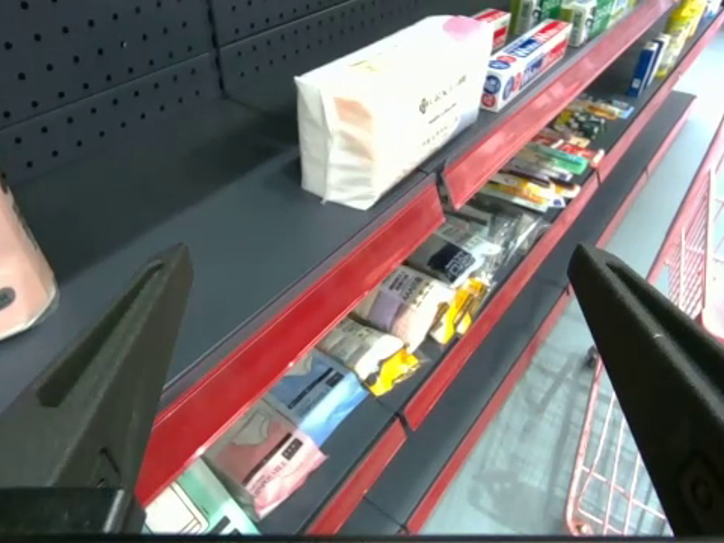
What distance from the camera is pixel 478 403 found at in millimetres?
1222

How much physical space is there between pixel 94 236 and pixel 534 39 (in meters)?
0.543

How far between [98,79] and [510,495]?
1204 millimetres

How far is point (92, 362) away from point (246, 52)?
62.9 cm

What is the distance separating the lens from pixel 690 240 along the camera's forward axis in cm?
83.5

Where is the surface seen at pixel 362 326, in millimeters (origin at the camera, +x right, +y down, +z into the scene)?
(1, 93, 842)

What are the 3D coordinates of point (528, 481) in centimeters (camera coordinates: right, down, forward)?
(41.4, 52.3, 123.0)

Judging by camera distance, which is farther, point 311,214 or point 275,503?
point 275,503

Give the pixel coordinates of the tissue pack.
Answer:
(385, 101)

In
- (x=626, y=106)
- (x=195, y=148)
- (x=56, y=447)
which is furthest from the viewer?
(x=626, y=106)

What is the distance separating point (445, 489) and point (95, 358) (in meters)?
1.174

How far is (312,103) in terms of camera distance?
1.221 feet

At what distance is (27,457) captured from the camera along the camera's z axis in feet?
0.223

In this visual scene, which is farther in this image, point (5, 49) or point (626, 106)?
point (626, 106)

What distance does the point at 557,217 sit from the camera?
111.9 centimetres

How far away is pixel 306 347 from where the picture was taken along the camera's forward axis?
35.8cm

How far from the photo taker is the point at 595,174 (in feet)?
4.142

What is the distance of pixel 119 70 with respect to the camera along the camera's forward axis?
51.5 cm
